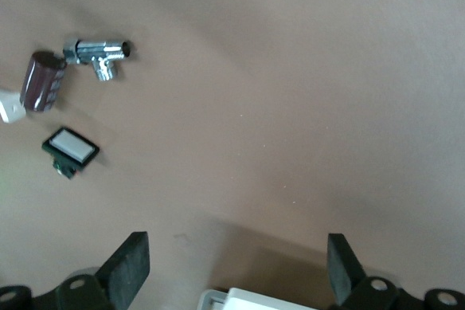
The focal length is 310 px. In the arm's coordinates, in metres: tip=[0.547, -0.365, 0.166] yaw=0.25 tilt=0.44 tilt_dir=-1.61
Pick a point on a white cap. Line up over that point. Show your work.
White cap: pixel (72, 150)
Spot straight below the gripper: (268, 113)
Gap right in the picture ≈ -0.220 m
Gap up in the picture ≈ -0.046 m
Picture right, in the arm's axes = (cos(yaw), sin(yaw)) = (cos(0.25), sin(0.25)) = (0.969, 0.247)
Picture up, in the arm's axes = (-sin(yaw), cos(yaw)) = (-0.247, 0.969)
Move = gap right * picture right + gap up * picture up = -0.220 * (0.969, 0.247) + (-0.046) * (-0.247, 0.969) = (-0.202, -0.099) m
New position = tip + move = (0.547, -0.365) + (-0.202, -0.099) = (0.345, -0.464) m
Length of the move = sqrt((-0.202)^2 + (-0.099)^2) = 0.225 m
Already lined up (within 0.02 m)? 0.225 >= 0.02, so no
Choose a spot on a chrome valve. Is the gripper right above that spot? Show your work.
Chrome valve: pixel (98, 55)
Spot straight below the gripper: (268, 113)
Gap right in the picture ≈ -0.157 m
Gap up in the picture ≈ 0.063 m
Picture right, in the arm's axes = (cos(yaw), sin(yaw)) = (cos(0.25), sin(0.25)) = (0.969, 0.247)
Picture up, in the arm's axes = (-sin(yaw), cos(yaw)) = (-0.247, 0.969)
Move = gap right * picture right + gap up * picture up = -0.157 * (0.969, 0.247) + 0.063 * (-0.247, 0.969) = (-0.168, 0.022) m
New position = tip + move = (0.547, -0.365) + (-0.168, 0.022) = (0.379, -0.343) m
Length of the move = sqrt((-0.168)^2 + 0.022^2) = 0.169 m
Lined up (within 0.02 m)? 0.169 >= 0.02, so no
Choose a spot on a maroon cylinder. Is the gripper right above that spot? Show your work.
Maroon cylinder: pixel (42, 80)
Spot straight below the gripper: (268, 113)
Gap right in the picture ≈ -0.220 m
Gap up in the picture ≈ 0.039 m
Picture right, in the arm's axes = (cos(yaw), sin(yaw)) = (cos(0.25), sin(0.25)) = (0.969, 0.247)
Picture up, in the arm's axes = (-sin(yaw), cos(yaw)) = (-0.247, 0.969)
Move = gap right * picture right + gap up * picture up = -0.220 * (0.969, 0.247) + 0.039 * (-0.247, 0.969) = (-0.223, -0.017) m
New position = tip + move = (0.547, -0.365) + (-0.223, -0.017) = (0.324, -0.382) m
Length of the move = sqrt((-0.223)^2 + (-0.017)^2) = 0.224 m
Lined up (within 0.02 m)? 0.224 >= 0.02, so no
